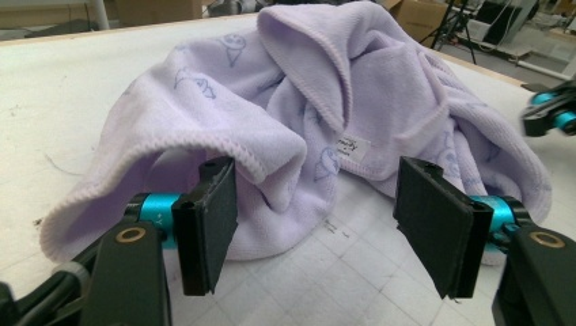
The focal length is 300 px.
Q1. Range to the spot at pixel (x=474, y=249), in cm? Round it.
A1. The range from the camera to the spot at pixel (x=474, y=249) is 7 cm.

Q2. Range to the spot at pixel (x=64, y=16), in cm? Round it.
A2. The range from the camera to the spot at pixel (x=64, y=16) is 180 cm.

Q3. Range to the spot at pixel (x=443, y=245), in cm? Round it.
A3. The range from the camera to the spot at pixel (x=443, y=245) is 8 cm.

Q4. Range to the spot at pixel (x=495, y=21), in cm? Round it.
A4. The range from the camera to the spot at pixel (x=495, y=21) is 270 cm.

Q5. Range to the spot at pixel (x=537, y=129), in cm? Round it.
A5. The range from the camera to the spot at pixel (x=537, y=129) is 25 cm.

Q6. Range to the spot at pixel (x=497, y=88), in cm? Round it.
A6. The range from the camera to the spot at pixel (x=497, y=88) is 37 cm.

